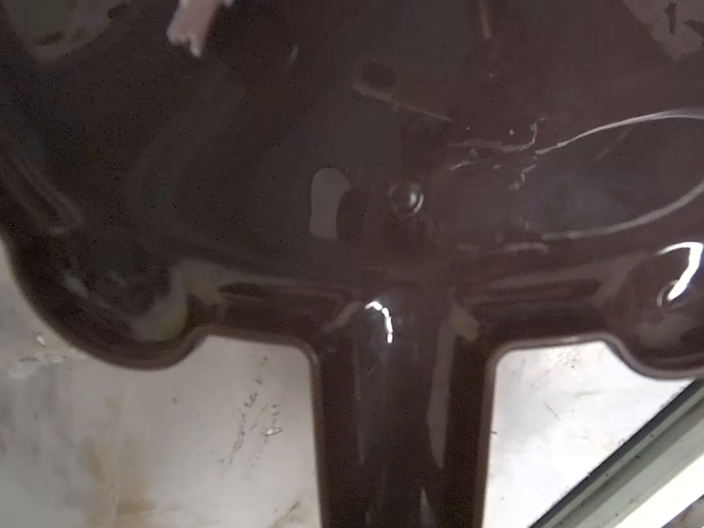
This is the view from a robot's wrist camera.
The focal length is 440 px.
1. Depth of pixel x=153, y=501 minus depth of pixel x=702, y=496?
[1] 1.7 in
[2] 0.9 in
1
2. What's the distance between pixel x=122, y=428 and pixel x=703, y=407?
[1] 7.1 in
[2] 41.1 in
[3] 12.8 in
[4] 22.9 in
1
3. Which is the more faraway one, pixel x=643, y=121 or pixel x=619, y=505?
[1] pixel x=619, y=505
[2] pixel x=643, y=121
1
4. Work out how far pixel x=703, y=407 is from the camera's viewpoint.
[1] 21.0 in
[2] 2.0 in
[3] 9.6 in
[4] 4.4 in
4
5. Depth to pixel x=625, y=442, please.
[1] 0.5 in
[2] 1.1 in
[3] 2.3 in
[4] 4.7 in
4
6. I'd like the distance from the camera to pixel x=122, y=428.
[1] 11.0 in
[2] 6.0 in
2
